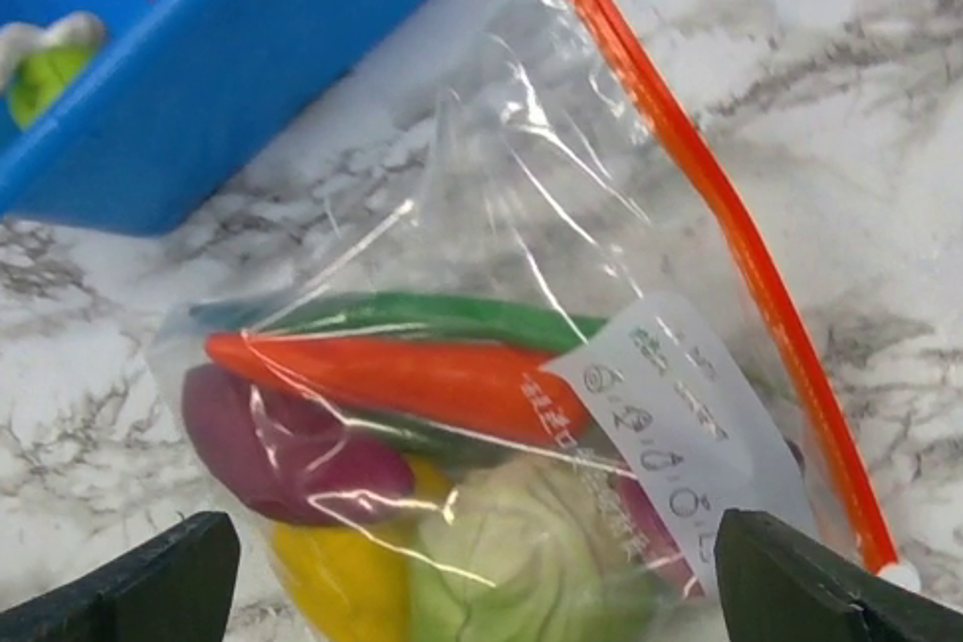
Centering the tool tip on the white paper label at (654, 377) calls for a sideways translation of 5.4 centimetres to the right.
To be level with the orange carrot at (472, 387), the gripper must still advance 12.3 centimetres.
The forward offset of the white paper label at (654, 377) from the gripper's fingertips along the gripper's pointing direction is 11.4 centimetres.
